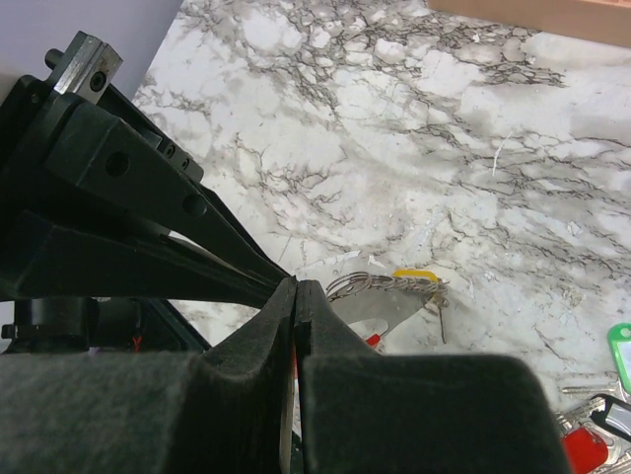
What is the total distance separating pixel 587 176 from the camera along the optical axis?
286 millimetres

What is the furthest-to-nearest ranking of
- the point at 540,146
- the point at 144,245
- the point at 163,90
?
the point at 163,90 → the point at 540,146 → the point at 144,245

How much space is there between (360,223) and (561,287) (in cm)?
17.1

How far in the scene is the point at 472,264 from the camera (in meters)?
0.313

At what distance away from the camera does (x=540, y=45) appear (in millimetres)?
321

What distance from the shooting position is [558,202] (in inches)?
11.48

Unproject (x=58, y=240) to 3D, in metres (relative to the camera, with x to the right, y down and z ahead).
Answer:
(-0.067, 0.000, 0.100)

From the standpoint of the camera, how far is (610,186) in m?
0.278

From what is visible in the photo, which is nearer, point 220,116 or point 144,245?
point 144,245

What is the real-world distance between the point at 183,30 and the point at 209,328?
1.440ft

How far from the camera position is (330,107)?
0.413m

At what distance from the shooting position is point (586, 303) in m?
0.271

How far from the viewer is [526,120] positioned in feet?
1.031

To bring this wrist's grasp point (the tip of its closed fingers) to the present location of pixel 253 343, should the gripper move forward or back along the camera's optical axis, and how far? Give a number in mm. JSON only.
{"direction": "back", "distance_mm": 64}

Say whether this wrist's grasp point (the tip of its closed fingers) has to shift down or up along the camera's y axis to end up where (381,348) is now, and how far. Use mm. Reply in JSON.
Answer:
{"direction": "down", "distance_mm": 76}

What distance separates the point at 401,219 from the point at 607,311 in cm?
16.5

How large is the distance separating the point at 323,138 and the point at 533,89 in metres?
0.196

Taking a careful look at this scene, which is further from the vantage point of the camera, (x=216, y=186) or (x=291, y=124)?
(x=216, y=186)

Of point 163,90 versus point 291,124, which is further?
point 163,90

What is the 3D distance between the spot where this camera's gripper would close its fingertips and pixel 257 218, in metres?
0.290

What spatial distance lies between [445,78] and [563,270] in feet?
0.644

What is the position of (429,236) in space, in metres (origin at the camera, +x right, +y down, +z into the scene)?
(0.097, -0.002, 0.335)

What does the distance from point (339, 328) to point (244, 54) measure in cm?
48.7

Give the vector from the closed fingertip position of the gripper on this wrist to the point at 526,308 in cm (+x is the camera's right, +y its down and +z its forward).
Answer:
(16.4, 3.4, 13.9)

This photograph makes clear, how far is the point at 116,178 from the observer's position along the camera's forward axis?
0.344 feet

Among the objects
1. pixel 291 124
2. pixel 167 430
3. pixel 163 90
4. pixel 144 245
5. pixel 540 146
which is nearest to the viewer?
pixel 167 430

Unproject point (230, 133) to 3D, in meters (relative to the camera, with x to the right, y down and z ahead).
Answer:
(-0.108, -0.130, 0.479)
